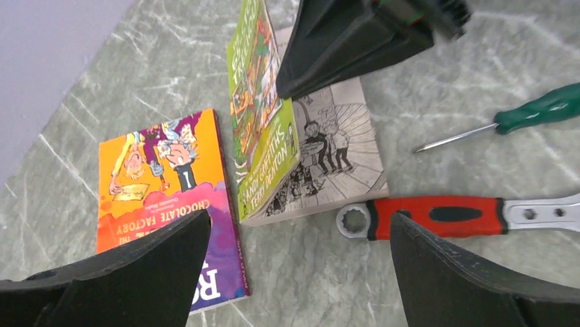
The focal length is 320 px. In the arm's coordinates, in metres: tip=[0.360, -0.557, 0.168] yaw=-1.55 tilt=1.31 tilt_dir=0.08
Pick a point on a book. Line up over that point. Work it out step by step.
Book: at (162, 166)
Going straight down, the gripper lands at: (337, 268)
Offset right in the image ≈ -0.174 m
Offset up in the image ≈ 0.099 m
Image right, in the arm's axes = (cos(yaw), sin(yaw)) = (cos(-1.55), sin(-1.55)) = (0.021, -1.000)
Image up, in the arm's axes = (-sin(yaw), cos(yaw)) = (1.000, 0.021)
Move = offset right × image right + offset up × image up = -0.174 × (0.021, -1.000) + 0.099 × (1.000, 0.021) = (0.095, 0.176) m
Goal = tip + move = (0.360, -0.557) + (0.095, 0.176) = (0.455, -0.381) m
Length of the move = √(0.095² + 0.176²) = 0.200 m
Lined up before the move (within 0.02 m)? 0.200 ≥ 0.02, so no
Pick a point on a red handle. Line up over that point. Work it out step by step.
Red handle: at (456, 217)
Going straight down, the gripper lands at: (337, 268)
Offset right in the image ≈ 0.098 m
Offset up in the image ≈ 0.034 m
Image right, in the arm's axes = (cos(yaw), sin(yaw)) = (cos(-1.55), sin(-1.55)) = (0.021, -1.000)
Image up, in the arm's axes = (-sin(yaw), cos(yaw)) = (1.000, 0.021)
Move = offset right × image right + offset up × image up = 0.098 × (0.021, -1.000) + 0.034 × (1.000, 0.021) = (0.036, -0.097) m
Goal = tip + move = (0.360, -0.557) + (0.036, -0.097) = (0.396, -0.654) m
Length of the move = √(0.036² + (-0.097)²) = 0.103 m
Lined up before the move (within 0.02 m)? 0.103 ≥ 0.02, so no
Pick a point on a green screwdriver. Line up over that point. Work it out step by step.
Green screwdriver: at (575, 99)
Going straight down, the gripper lands at: (337, 268)
Offset right in the image ≈ 0.201 m
Offset up in the image ≈ 0.124 m
Image right, in the arm's axes = (cos(yaw), sin(yaw)) = (cos(-1.55), sin(-1.55)) = (0.021, -1.000)
Image up, in the arm's axes = (-sin(yaw), cos(yaw)) = (1.000, 0.021)
Move = offset right × image right + offset up × image up = 0.201 × (0.021, -1.000) + 0.124 × (1.000, 0.021) = (0.128, -0.198) m
Goal = tip + move = (0.360, -0.557) + (0.128, -0.198) = (0.488, -0.755) m
Length of the move = √(0.128² + (-0.198)²) = 0.236 m
Lined up before the move (within 0.02 m)? 0.236 ≥ 0.02, so no
